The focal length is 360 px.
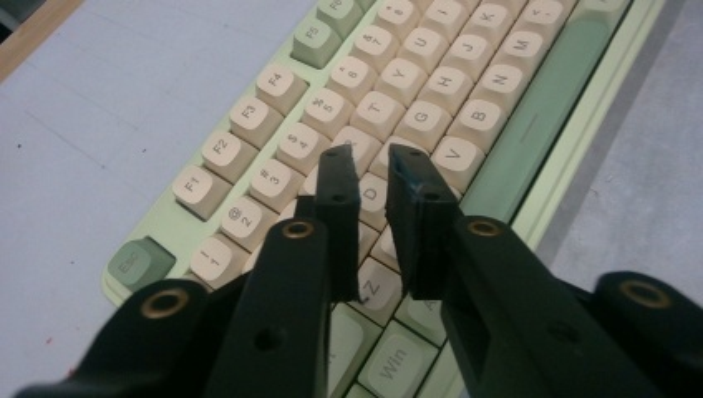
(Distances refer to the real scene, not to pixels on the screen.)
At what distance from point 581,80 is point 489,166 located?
0.166 ft

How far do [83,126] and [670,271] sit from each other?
318mm

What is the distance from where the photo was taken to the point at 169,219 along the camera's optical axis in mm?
152

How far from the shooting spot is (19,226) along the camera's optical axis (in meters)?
0.212

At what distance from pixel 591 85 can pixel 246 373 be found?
158 mm

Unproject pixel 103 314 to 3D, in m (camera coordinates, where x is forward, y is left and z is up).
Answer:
(0.176, 0.122, -0.056)

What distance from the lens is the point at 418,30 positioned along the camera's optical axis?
6.19 inches

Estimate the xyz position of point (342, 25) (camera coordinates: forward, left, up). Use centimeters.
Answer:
(16.6, 0.4, 8.0)

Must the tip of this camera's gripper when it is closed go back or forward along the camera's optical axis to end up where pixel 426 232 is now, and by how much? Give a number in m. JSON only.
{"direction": "back", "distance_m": 0.024}

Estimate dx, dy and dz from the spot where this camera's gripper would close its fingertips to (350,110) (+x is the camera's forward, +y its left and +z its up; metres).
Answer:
(0.043, 0.005, 0.033)

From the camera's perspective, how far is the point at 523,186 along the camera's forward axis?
0.126 meters

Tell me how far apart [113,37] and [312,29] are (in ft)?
0.641

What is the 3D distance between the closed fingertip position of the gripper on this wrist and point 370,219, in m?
0.026

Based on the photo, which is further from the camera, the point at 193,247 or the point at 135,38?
the point at 135,38

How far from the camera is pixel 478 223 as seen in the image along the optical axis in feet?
0.265

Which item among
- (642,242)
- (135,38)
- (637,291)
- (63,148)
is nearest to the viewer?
(637,291)

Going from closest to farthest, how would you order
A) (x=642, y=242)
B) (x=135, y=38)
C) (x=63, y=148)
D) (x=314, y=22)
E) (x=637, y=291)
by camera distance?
(x=637, y=291), (x=642, y=242), (x=314, y=22), (x=63, y=148), (x=135, y=38)

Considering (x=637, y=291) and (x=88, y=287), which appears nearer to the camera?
(x=637, y=291)

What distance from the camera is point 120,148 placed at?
21.9cm

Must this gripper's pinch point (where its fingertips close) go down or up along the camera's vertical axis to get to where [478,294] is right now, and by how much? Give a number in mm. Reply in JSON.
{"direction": "down", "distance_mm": 22}

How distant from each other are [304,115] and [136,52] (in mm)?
181

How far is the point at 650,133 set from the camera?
148 mm

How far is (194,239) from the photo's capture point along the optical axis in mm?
146

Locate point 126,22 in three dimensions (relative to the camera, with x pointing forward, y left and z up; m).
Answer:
(0.270, 0.171, 0.134)

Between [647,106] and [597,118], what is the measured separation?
0.038 m

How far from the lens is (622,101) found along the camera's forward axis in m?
0.156
